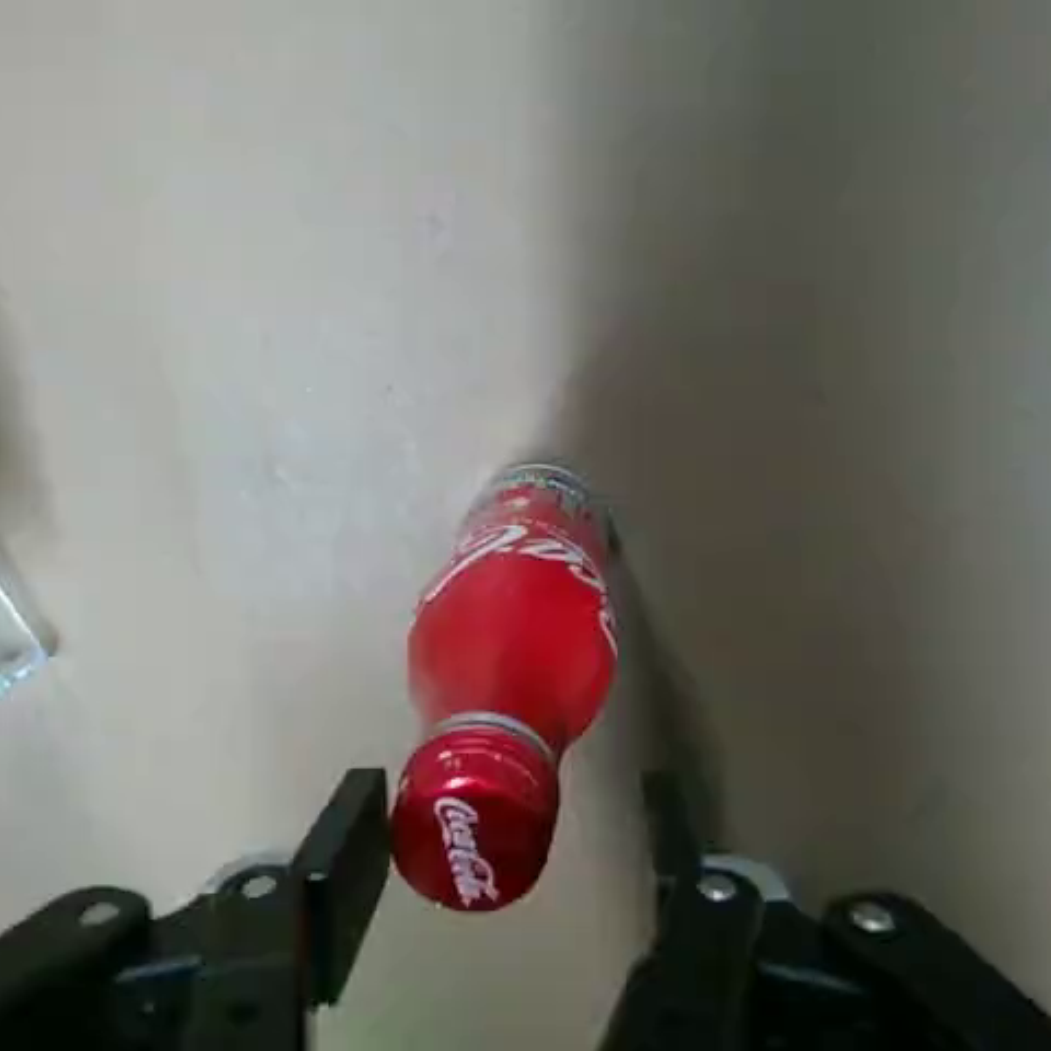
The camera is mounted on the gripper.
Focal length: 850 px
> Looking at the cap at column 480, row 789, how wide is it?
1.1 in
